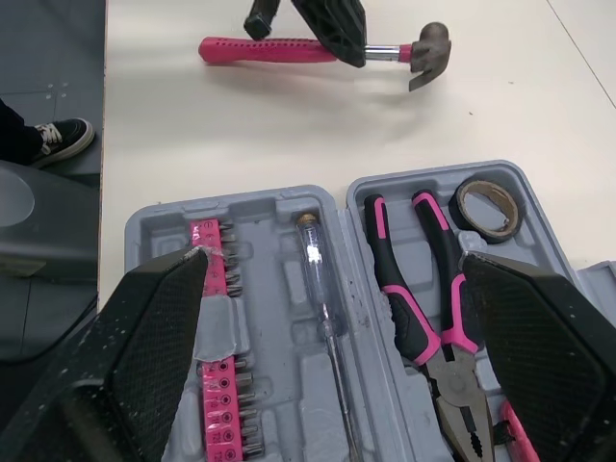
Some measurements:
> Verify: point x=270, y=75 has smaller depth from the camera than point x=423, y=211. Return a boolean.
false
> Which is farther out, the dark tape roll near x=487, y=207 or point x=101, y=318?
the dark tape roll near x=487, y=207
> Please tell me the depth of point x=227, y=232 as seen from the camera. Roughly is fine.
22 cm
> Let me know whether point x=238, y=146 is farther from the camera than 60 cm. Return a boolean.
false
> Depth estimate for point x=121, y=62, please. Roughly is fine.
29 cm
